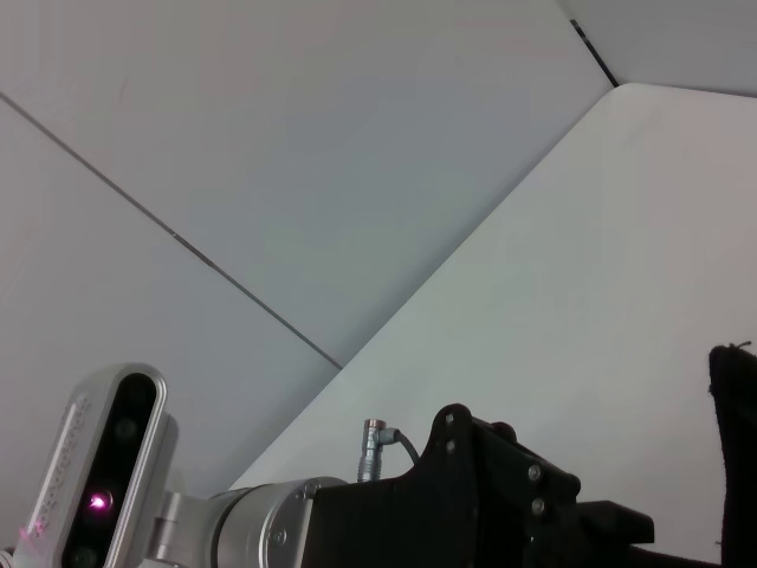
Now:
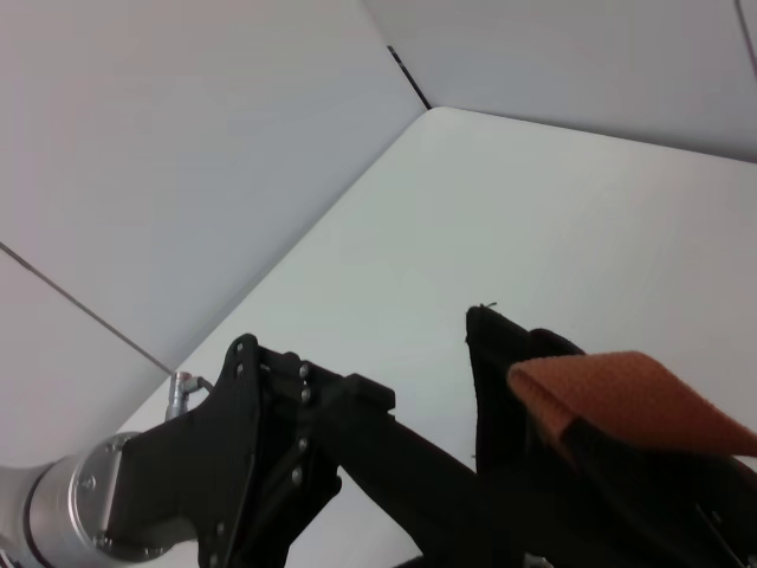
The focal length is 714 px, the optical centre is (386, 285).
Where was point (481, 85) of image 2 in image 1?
[682, 57]
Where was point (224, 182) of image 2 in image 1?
[394, 176]
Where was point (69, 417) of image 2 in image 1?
[248, 409]
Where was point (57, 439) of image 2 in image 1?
[237, 430]
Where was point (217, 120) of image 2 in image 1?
[388, 112]
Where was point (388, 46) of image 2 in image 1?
[571, 20]
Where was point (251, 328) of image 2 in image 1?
[421, 326]
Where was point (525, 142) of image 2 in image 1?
[737, 120]
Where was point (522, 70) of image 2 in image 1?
[735, 37]
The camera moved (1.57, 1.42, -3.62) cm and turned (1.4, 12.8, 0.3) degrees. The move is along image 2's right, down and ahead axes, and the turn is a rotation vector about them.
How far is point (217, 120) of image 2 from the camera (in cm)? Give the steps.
Same point in image 1: (388, 112)
Lens distortion: small
Corrected for the turn = (388, 112) rotated by (-1.4, -12.8, -0.3) degrees = (225, 127)
Parallax in x = 225 − 217 = 8 px, too small to triangulate
Depth ≈ 69.5 cm
